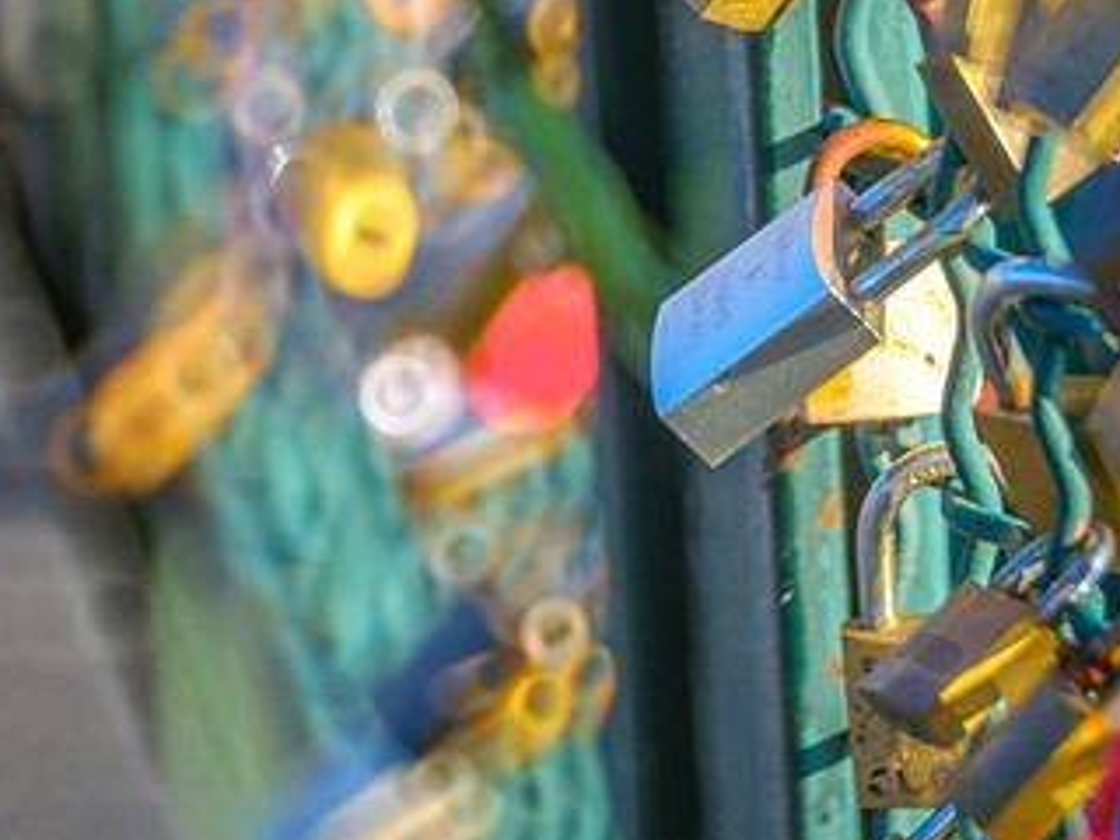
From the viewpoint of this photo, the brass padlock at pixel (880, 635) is 45.7 cm away.
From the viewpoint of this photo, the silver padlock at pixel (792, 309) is 40.4 cm away.
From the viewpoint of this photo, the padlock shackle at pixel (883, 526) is 47.6 cm away.
